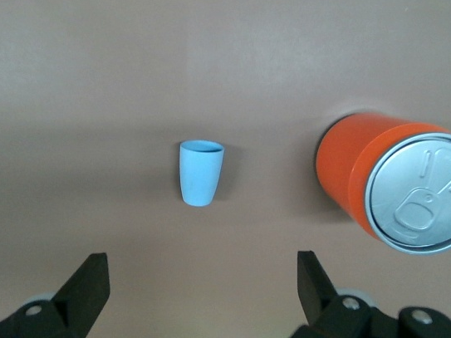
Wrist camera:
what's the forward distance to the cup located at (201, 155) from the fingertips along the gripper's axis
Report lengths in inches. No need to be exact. 15 inches
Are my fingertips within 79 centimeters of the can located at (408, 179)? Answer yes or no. yes
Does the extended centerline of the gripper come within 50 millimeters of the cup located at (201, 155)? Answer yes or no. yes
